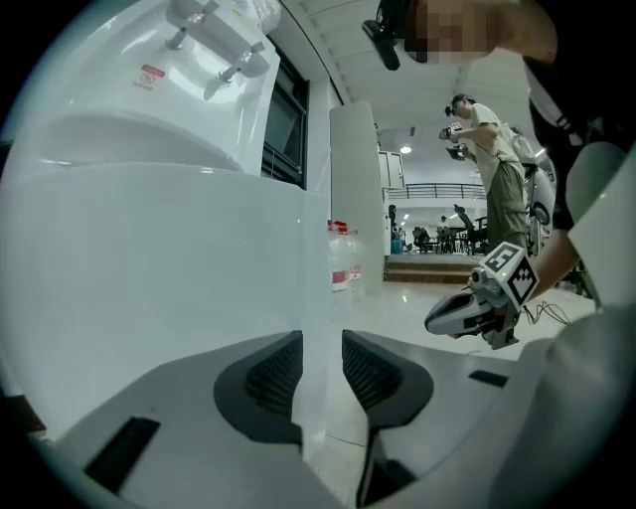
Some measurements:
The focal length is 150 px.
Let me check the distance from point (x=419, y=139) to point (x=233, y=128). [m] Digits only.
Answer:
6.3
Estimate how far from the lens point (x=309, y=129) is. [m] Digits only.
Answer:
1.3
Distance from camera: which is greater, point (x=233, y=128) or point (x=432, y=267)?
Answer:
point (x=432, y=267)
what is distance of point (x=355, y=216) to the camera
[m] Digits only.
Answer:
1.2
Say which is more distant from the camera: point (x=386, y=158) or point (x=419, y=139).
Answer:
point (x=419, y=139)
